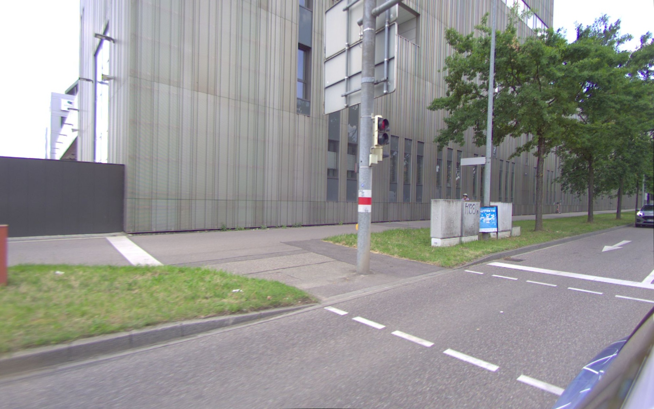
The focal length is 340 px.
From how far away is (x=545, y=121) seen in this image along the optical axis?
14365 millimetres

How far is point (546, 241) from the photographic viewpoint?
11.7 metres

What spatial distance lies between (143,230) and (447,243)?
9558 mm

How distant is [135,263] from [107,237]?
3.79 meters

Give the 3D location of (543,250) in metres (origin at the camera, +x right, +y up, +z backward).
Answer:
(6.82, -1.48, -10.44)

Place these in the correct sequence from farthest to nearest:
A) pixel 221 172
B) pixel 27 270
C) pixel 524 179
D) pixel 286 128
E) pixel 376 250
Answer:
1. pixel 524 179
2. pixel 286 128
3. pixel 221 172
4. pixel 376 250
5. pixel 27 270

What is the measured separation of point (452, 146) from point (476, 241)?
13.9 m

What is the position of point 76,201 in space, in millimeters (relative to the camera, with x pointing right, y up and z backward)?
(-7408, -17, -10184)

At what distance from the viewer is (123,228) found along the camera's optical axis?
10.9 meters

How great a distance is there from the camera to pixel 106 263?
688cm

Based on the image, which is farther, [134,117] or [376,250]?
[134,117]

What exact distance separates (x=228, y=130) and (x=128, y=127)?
3353 mm

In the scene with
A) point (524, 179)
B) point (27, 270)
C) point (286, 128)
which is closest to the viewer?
point (27, 270)

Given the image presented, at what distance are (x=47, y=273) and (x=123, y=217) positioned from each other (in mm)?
5423

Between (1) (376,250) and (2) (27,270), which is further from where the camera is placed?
(1) (376,250)

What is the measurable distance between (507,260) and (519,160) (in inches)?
1045

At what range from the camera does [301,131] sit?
15.0m

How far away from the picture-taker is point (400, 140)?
64.2ft

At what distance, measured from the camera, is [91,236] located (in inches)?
394

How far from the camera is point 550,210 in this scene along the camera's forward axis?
122 feet

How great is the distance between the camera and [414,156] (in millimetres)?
20555

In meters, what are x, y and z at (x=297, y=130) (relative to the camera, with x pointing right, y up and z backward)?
(-1.09, 2.97, -14.83)

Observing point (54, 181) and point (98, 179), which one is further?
point (98, 179)
